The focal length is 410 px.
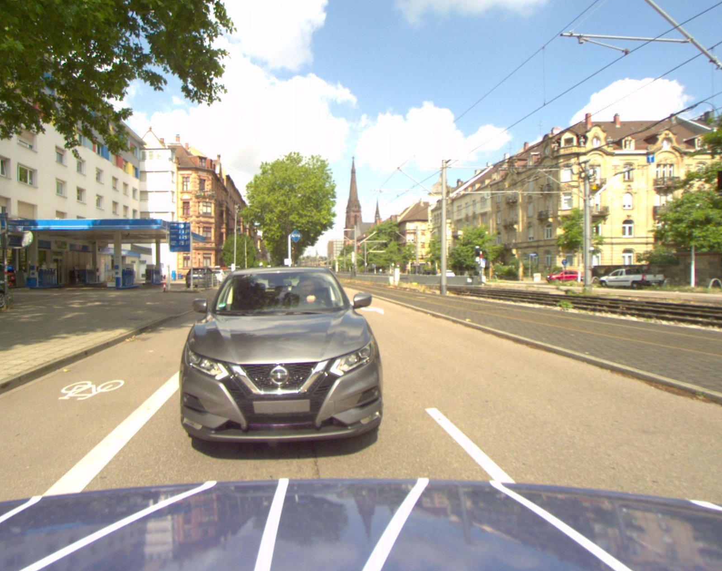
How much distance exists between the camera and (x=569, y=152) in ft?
189

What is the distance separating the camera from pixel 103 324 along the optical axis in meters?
11.3

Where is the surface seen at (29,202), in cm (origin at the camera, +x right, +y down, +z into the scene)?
(-2517, -622, 2694)

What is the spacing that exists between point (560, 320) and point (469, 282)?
2827 cm

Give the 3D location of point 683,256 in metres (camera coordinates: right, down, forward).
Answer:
(23.46, -2.24, 36.17)

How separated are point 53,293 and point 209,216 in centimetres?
3263

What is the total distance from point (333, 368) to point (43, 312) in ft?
49.1

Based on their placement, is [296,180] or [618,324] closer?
[618,324]

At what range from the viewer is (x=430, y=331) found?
10726 mm

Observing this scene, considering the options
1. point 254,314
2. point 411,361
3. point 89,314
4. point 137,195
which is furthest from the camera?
point 137,195

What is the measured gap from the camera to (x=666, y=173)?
60.4m

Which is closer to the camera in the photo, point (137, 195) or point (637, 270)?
point (637, 270)

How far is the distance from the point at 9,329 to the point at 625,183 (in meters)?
66.6

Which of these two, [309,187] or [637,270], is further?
[309,187]

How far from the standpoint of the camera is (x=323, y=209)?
65.4 m

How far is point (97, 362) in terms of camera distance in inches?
286

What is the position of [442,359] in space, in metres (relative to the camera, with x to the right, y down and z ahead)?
(1.32, 1.29, 7.66)

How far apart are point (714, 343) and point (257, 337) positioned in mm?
9311

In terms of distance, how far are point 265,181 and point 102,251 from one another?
27940 mm

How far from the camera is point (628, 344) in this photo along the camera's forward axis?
889 cm

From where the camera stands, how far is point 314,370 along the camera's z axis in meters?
3.21

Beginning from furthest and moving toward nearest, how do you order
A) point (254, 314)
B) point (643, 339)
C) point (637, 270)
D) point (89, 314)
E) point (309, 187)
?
point (309, 187)
point (637, 270)
point (89, 314)
point (643, 339)
point (254, 314)

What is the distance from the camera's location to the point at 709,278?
34431mm
